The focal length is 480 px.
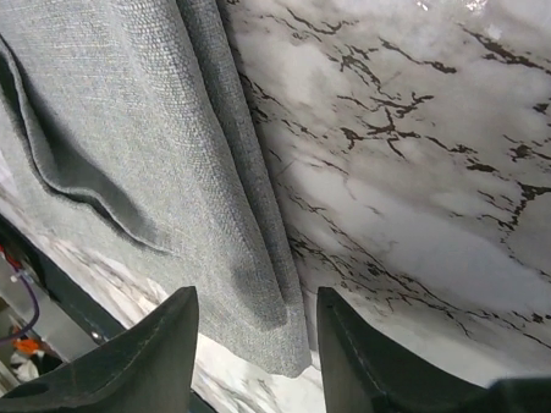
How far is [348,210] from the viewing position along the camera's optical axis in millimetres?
132

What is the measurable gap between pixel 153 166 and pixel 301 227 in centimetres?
6.4

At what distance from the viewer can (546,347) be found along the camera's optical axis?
11.3 centimetres

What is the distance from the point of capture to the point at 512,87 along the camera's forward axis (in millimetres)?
85

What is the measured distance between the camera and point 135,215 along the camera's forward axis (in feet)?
0.69

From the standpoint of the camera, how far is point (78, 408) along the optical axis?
59 millimetres

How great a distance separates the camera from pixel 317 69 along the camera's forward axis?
0.11m

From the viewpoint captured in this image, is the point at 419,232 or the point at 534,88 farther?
the point at 419,232

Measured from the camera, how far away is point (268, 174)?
0.15 meters

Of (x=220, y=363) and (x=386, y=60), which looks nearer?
(x=386, y=60)

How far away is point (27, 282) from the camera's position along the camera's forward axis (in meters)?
0.62

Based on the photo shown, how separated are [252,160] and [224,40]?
0.108 ft

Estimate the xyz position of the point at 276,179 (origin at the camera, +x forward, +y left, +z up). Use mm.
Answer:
(146, 0, 8)

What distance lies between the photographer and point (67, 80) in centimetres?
18.7

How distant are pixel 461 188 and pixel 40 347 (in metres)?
2.33

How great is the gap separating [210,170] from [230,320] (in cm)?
7.9

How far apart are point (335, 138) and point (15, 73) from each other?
16.1 centimetres

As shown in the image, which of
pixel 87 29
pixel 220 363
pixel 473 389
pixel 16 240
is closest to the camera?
pixel 473 389

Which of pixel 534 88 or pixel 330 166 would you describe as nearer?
pixel 534 88

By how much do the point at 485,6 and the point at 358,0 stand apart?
25 mm

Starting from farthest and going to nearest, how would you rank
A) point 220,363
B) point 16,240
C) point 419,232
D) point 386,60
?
point 16,240
point 220,363
point 419,232
point 386,60

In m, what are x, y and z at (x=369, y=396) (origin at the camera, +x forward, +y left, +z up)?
(0.067, -0.014, -0.027)

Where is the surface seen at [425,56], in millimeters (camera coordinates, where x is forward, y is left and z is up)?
(93, -29, 28)
